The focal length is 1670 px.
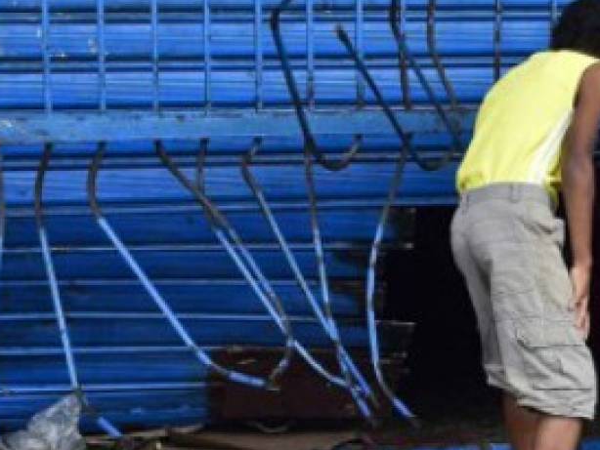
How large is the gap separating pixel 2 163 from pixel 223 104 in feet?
2.15

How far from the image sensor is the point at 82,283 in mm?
5020

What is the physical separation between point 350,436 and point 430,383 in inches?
45.6

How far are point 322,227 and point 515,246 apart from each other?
86cm

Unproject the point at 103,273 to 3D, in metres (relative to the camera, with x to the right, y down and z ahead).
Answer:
(-0.59, 0.14, 5.02)

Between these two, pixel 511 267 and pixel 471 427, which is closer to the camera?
pixel 511 267

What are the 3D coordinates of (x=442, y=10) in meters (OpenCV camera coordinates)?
(0.42, -0.64, 4.96)

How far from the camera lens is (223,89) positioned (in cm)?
491

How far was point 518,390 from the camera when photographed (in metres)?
4.38

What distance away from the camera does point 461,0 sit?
4962 mm

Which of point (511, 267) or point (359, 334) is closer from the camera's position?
point (511, 267)

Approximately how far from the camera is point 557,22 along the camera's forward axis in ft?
15.3

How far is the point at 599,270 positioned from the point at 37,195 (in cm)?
214

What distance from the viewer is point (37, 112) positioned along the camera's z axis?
4.83m

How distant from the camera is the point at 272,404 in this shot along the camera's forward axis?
5.08m

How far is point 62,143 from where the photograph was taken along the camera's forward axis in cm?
468

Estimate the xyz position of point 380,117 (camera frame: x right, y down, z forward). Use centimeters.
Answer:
(23, -30, 474)

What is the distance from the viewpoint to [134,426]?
512 cm

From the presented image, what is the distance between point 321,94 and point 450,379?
5.31ft

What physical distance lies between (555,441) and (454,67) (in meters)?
1.23
